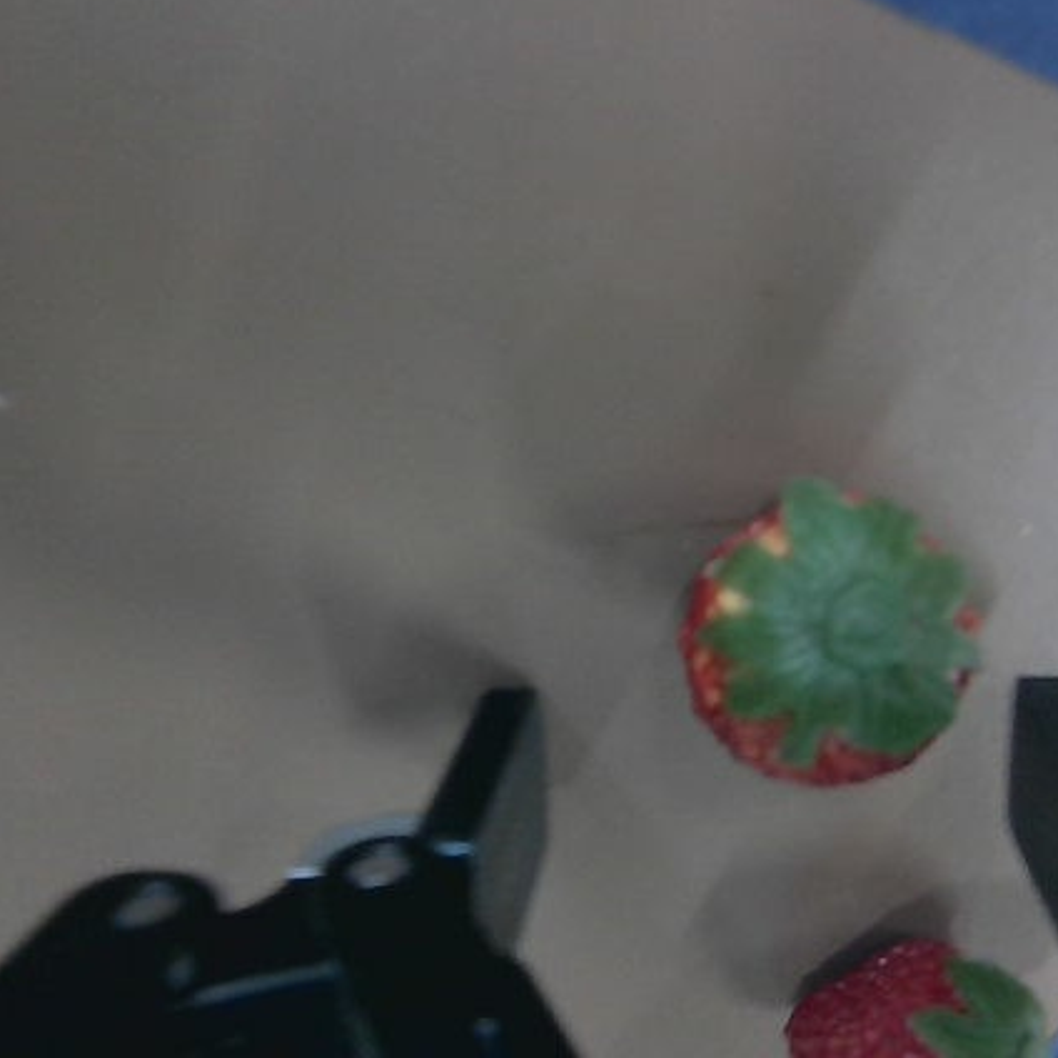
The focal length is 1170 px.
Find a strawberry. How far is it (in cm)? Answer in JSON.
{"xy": [827, 640], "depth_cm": 12.0}
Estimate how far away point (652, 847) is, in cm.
16.5
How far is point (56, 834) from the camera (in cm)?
14.8
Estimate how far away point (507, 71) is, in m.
0.106
